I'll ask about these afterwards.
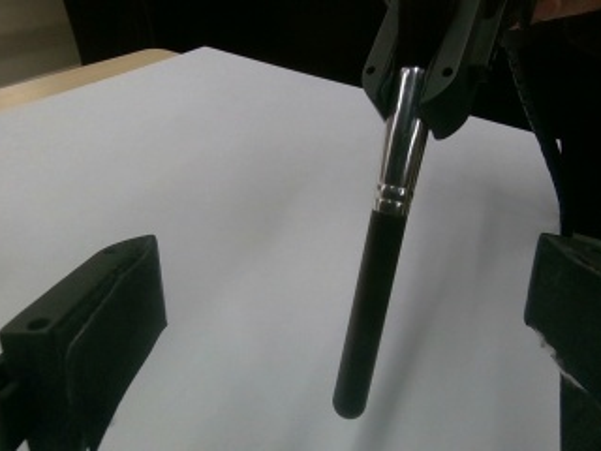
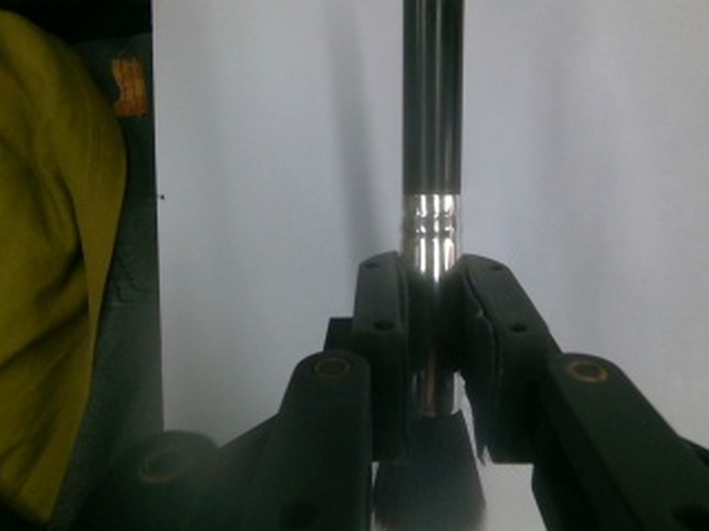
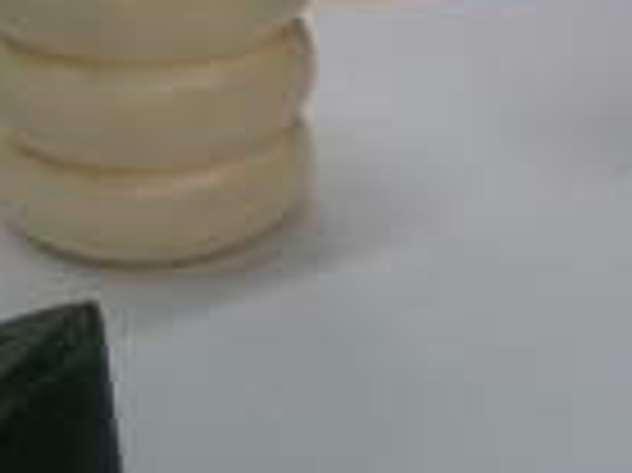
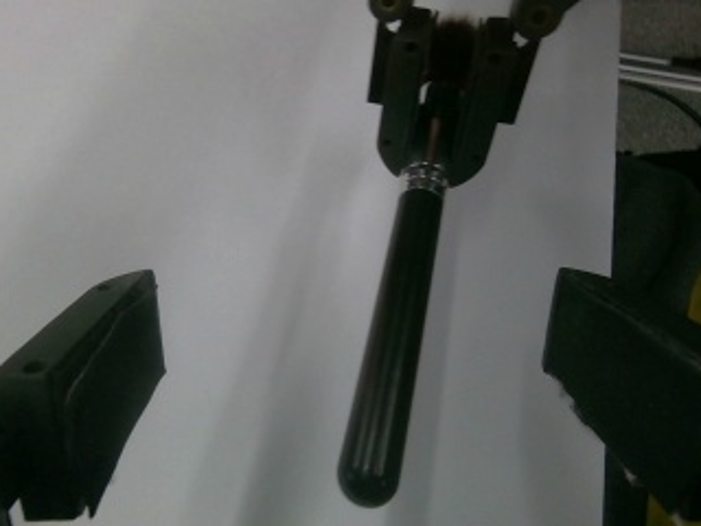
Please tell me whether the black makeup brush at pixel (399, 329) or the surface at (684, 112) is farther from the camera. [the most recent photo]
The surface at (684, 112)
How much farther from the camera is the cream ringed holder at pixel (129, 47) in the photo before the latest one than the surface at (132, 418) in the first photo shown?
9.3cm
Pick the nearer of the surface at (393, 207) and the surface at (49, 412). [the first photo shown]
The surface at (49, 412)
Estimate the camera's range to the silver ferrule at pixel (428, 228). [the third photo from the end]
7.9cm
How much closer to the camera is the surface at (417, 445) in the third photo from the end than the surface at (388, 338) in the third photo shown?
19.9cm
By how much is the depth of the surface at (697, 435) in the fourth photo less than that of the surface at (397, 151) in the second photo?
11.4cm
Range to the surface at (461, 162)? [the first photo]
39.7cm
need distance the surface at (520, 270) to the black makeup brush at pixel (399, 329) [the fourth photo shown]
10.4cm
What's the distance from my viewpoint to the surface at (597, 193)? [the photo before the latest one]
35.8cm
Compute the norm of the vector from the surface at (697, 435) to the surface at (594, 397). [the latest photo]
2.0cm
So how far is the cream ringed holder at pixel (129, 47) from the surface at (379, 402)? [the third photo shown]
11.3cm
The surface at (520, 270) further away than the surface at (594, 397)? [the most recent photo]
Yes
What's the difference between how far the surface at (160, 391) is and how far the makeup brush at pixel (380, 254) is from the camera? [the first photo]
5.8cm
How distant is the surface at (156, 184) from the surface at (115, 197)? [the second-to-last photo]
1.2cm
